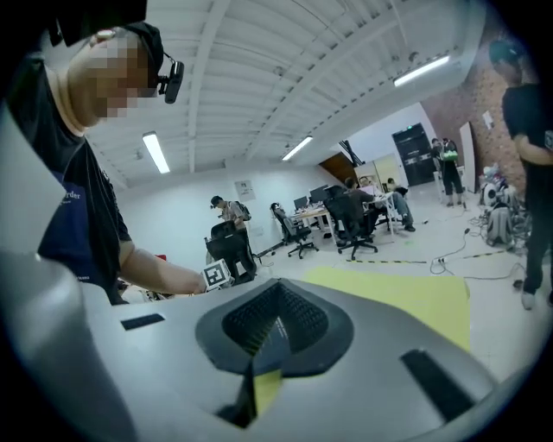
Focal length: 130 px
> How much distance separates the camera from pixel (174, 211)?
Its depth is about 2.70 m.
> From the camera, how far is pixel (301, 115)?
About 2.49 m from the camera.
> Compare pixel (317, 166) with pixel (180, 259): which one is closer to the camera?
Should be pixel (180, 259).
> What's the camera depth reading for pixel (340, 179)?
That's 5.51 m.
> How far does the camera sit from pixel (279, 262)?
The camera is 2.75 m from pixel (279, 262).
